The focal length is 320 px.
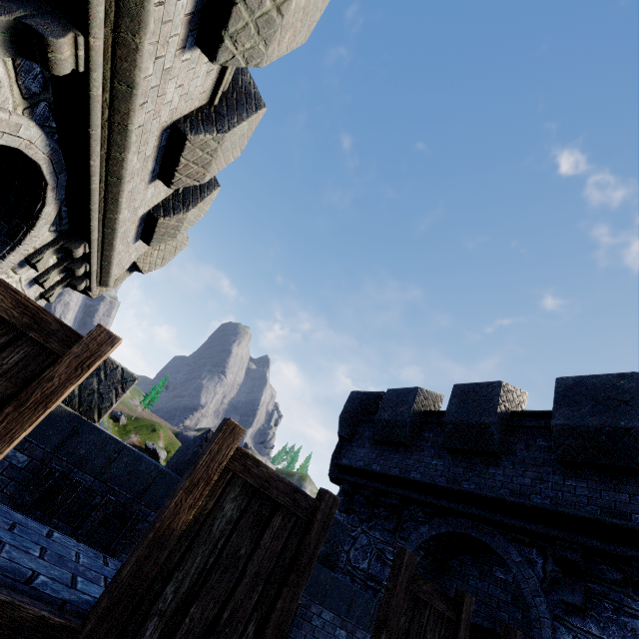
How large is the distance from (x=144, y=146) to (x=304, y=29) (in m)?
2.61

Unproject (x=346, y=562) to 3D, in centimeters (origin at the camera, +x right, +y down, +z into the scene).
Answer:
(75, 663, 872)

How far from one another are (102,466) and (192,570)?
3.89 m

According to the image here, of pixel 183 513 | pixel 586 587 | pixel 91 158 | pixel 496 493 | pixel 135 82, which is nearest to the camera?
pixel 183 513

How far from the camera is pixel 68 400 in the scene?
17.3 feet

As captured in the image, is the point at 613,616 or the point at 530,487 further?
the point at 530,487

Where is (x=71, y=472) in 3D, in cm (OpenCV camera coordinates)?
(-360, 222, 463)

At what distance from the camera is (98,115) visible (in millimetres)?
3281

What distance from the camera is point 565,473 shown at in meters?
6.13

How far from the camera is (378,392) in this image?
12.4 metres

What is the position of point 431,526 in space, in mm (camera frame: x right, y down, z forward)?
(2697, 4975, 7672)

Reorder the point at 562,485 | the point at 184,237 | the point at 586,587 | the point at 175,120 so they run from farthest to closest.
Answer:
the point at 184,237 → the point at 562,485 → the point at 586,587 → the point at 175,120

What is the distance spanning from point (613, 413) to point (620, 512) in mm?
1610

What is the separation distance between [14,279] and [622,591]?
36.3 feet

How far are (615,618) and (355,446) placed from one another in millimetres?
6927

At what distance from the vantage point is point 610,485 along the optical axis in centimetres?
554

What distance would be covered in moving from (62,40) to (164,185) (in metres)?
3.83

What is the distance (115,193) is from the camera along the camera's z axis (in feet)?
15.6

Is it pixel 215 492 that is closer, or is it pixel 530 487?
pixel 215 492

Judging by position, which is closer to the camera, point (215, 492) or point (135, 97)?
point (215, 492)

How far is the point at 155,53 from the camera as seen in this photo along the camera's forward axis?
315 centimetres

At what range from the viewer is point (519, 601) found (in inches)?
256

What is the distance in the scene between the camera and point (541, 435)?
691cm
